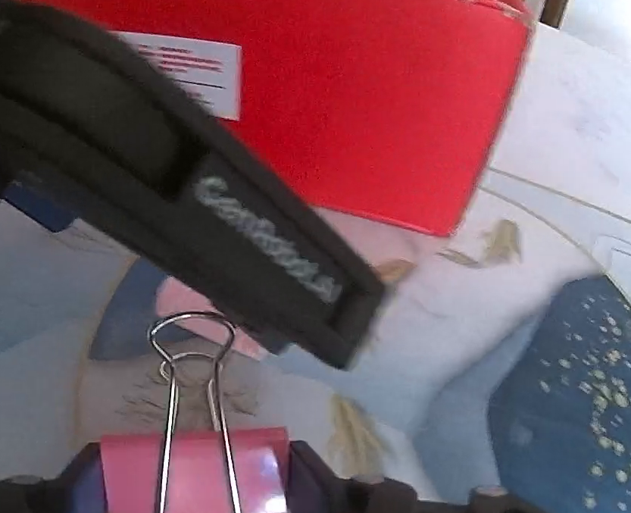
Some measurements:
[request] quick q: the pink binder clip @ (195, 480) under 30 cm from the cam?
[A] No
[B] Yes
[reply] B
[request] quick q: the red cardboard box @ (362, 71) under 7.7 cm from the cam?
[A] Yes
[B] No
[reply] B
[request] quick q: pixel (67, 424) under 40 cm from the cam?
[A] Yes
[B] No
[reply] A
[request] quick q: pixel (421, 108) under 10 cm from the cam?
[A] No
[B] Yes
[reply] A
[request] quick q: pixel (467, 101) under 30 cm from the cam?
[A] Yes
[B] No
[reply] A
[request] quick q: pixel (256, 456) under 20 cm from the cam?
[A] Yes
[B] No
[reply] A
